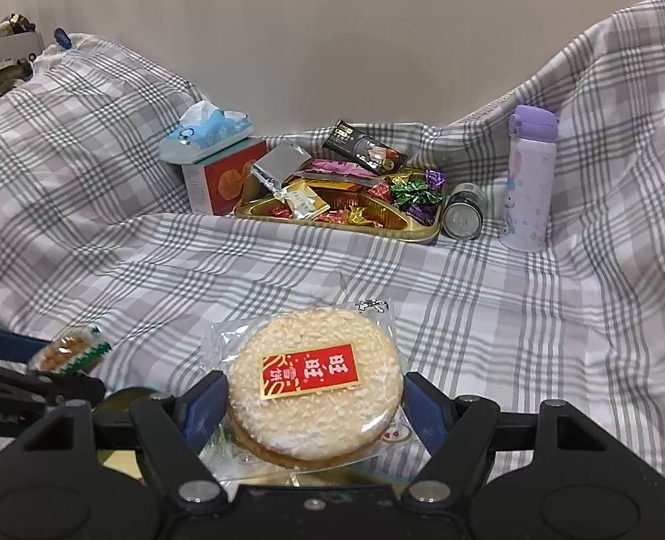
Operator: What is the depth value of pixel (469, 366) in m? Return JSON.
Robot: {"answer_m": 0.333}
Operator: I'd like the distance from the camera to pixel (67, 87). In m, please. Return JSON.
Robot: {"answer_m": 0.516}
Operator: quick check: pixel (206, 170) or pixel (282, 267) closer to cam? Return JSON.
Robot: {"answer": "pixel (282, 267)"}
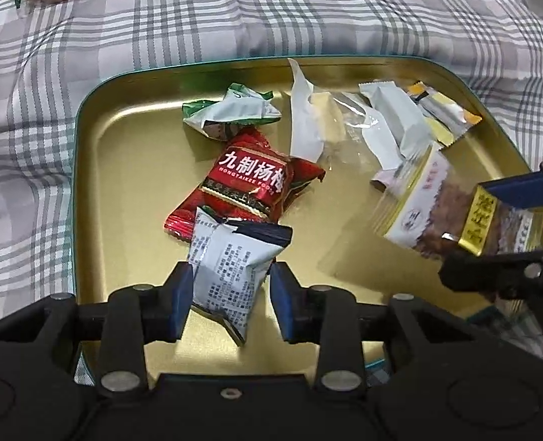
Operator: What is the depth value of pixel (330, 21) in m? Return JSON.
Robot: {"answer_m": 0.263}
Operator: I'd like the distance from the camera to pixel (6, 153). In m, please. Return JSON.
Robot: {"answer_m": 0.210}
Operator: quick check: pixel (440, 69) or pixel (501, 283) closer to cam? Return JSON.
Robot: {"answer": "pixel (501, 283)"}
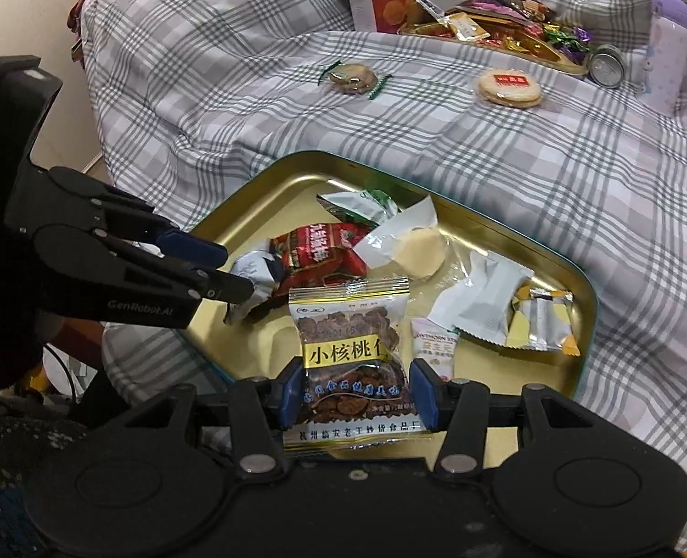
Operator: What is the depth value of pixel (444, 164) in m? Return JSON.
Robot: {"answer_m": 0.276}
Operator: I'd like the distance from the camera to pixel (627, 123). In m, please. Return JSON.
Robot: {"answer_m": 0.276}
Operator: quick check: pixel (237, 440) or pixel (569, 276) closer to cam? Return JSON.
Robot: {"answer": "pixel (237, 440)"}
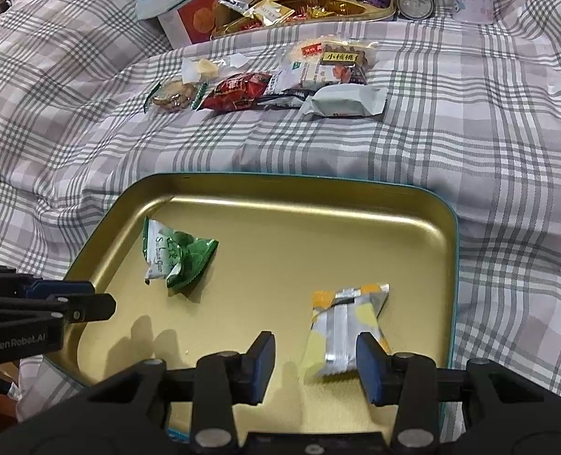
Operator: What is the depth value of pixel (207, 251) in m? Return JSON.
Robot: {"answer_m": 0.291}
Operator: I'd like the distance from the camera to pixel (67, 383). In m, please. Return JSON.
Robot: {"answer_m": 0.221}
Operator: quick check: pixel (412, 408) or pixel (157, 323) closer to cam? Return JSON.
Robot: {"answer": "pixel (412, 408)"}
